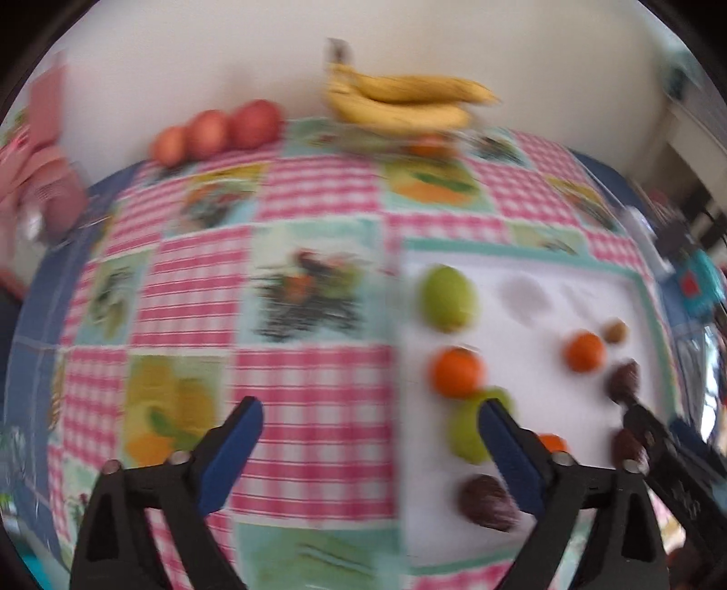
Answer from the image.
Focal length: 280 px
the point at column 421, row 377 depth (from camera): 18.5 centimeters.
the point at column 311, row 135 farther than the point at column 198, row 373 by: 14.1 centimeters.
line length the point at column 198, row 373 to the point at column 311, row 135: 33.7 centimeters.
